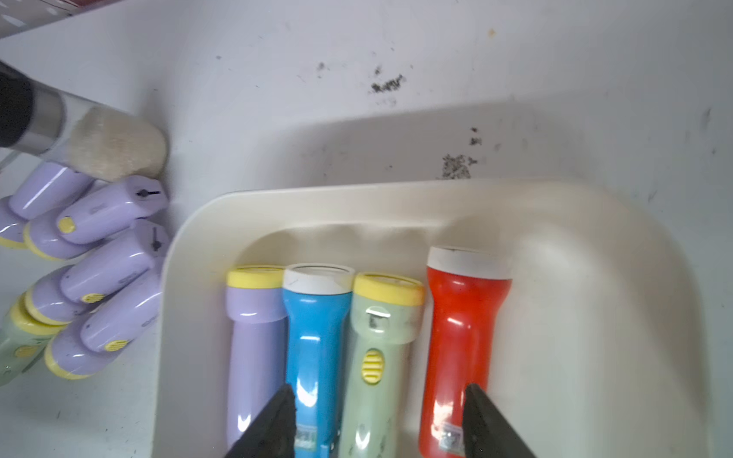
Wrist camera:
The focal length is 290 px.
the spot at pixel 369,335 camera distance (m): 0.167
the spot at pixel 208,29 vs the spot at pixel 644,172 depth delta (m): 0.128
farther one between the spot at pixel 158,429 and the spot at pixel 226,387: spot at pixel 226,387
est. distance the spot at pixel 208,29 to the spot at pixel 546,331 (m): 0.383
